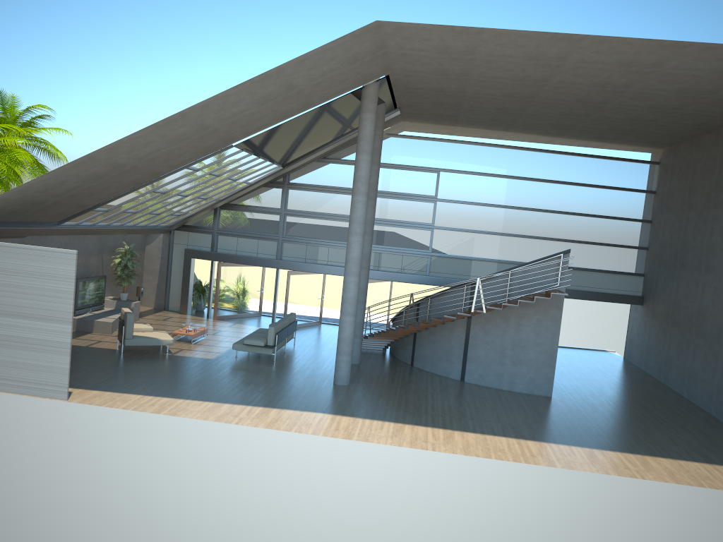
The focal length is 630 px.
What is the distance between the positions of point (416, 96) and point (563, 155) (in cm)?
682

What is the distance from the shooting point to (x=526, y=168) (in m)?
20.4

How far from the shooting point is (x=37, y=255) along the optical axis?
1132 centimetres

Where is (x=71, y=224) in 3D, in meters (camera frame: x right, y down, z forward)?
(-7.13, -1.14, 15.39)

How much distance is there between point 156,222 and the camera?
19785 millimetres

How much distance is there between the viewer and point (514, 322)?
15366 millimetres

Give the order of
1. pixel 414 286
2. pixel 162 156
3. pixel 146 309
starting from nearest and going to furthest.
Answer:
pixel 162 156, pixel 146 309, pixel 414 286

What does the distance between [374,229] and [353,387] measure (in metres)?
7.39

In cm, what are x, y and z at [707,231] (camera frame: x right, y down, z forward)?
(911, -105, 1646)

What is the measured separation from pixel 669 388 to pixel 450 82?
10.7 m

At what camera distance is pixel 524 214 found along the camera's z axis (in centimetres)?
2044

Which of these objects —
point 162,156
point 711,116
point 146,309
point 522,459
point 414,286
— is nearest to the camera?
point 522,459

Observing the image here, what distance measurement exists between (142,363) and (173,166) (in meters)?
4.62

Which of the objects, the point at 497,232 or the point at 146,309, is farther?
the point at 146,309

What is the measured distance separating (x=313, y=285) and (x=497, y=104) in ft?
29.9

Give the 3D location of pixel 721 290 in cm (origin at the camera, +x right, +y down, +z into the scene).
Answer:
(883, 48, 1537)

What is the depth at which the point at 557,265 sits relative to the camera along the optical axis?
15075 millimetres

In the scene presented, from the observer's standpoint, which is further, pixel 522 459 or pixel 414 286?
pixel 414 286

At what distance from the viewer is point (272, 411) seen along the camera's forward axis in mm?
12011

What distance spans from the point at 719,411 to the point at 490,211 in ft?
28.7

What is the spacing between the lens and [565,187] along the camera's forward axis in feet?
67.2

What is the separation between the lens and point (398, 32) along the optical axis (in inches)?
428

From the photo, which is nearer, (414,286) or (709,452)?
(709,452)
